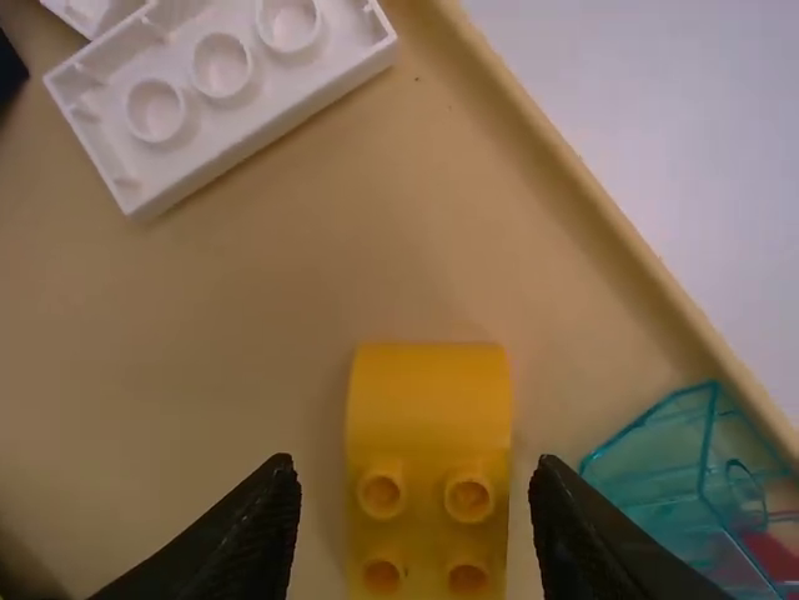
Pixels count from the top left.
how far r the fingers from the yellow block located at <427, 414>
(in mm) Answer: 19 mm
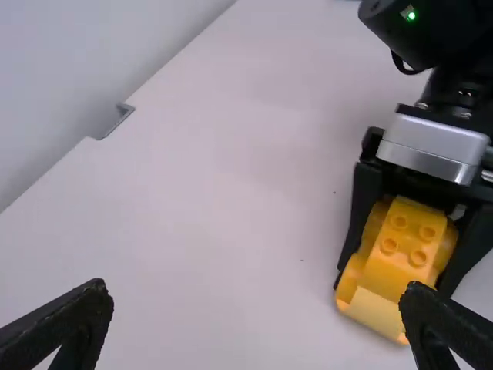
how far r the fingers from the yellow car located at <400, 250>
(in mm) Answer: 130 mm
